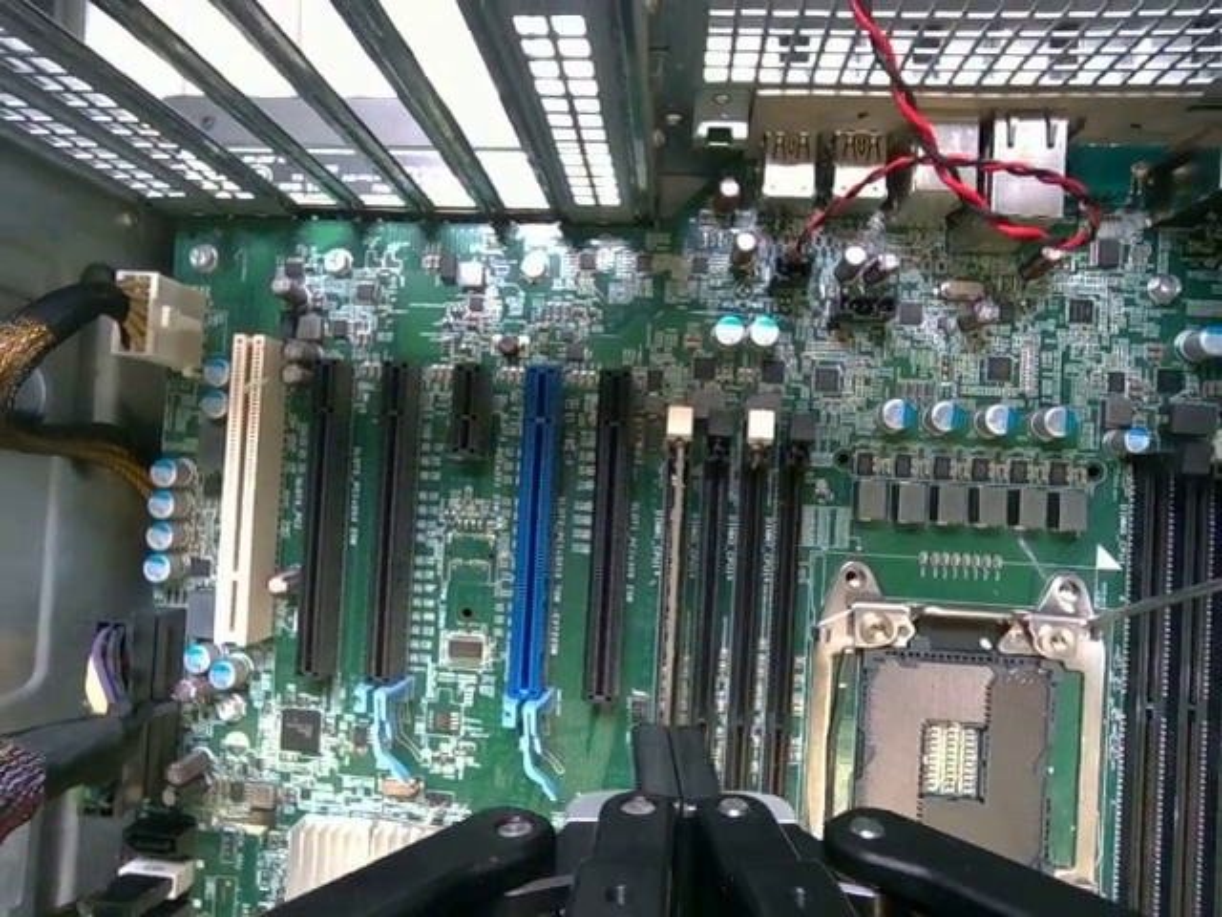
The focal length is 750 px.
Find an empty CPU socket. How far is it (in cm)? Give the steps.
Position in the image: (957, 736)
Edge pixels: (811, 713), (1102, 729)
Apparent span = √((1102 − 811)² + (729 − 713)²) = 291 px
True span ≈ 7.7 cm
Distance from the camera = focal length × true span ÷ apparent span = 750 × 7.7 ÷ 291 = 19.8 cm
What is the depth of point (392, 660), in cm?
21.0
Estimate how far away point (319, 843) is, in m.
0.208
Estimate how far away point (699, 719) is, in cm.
20.6
